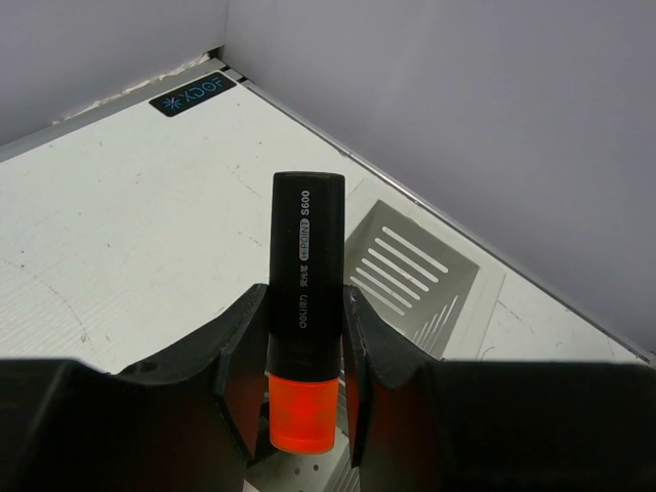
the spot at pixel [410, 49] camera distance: 16.6 in
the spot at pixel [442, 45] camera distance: 15.8 in
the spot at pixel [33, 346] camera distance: 10.6 in
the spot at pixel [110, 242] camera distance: 13.0 in
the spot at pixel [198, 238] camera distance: 14.0 in
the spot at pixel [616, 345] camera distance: 16.3 in
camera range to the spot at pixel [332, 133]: 20.9 in
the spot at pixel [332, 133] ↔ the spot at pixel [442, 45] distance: 6.9 in
